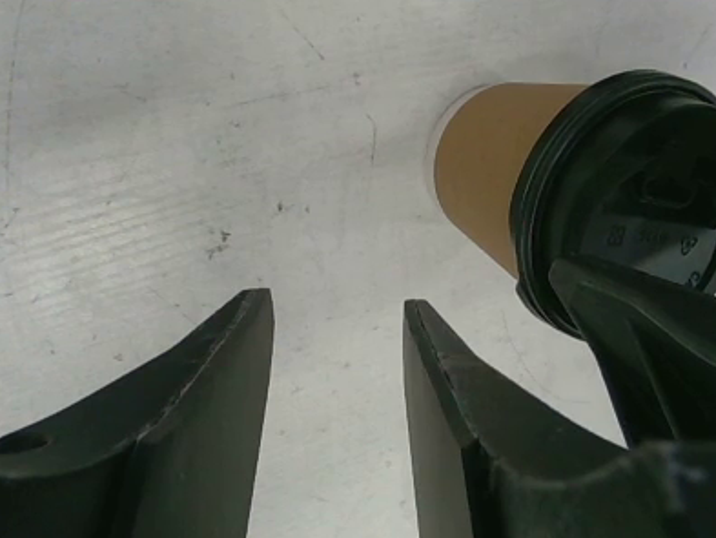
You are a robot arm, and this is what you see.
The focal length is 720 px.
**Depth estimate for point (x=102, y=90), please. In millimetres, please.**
233 millimetres

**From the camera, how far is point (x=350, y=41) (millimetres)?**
264 millimetres

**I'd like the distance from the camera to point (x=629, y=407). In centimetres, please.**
19 centimetres

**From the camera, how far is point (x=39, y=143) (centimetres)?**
23 centimetres

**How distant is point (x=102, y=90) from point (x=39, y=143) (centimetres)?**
3 centimetres

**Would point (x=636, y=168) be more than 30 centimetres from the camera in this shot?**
no

